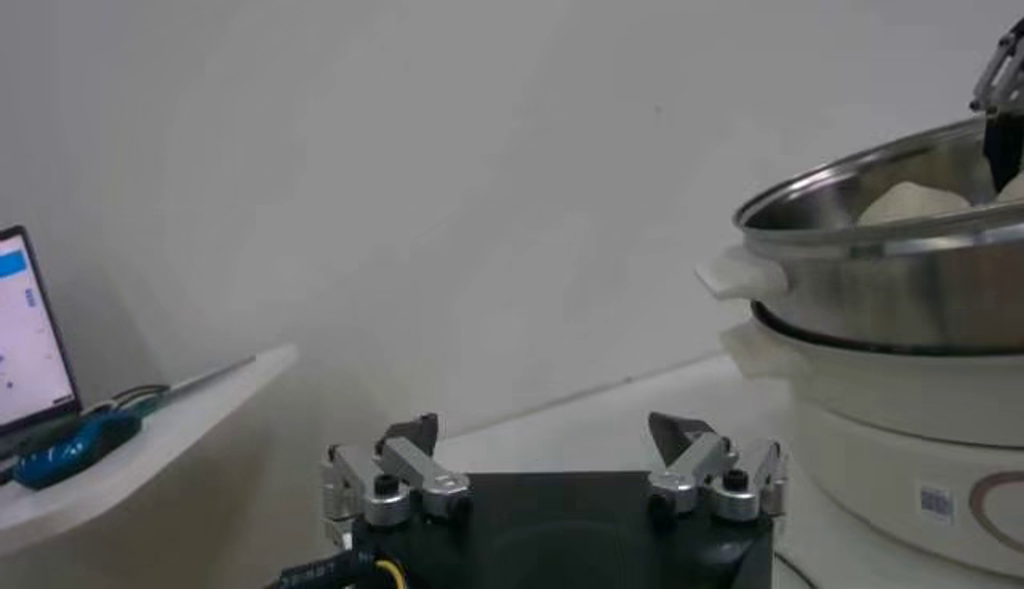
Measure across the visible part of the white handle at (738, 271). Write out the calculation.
Real size ≈ 6.0 cm
Opposite edges: (696, 273), (783, 270)
Apparent size = √((783 − 696)² + (273 − 270)²) = 87 px
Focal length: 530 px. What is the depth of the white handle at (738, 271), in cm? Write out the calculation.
Distance = focal length × real size / apparent size = 530 × 6.0 / 87 = 36.6 cm
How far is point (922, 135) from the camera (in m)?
0.44
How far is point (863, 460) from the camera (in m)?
0.33
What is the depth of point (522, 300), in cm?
69.0
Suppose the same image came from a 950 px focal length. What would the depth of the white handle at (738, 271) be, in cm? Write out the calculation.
Distance = focal length × real size / apparent size = 950 × 6.0 / 87 = 65.5 cm
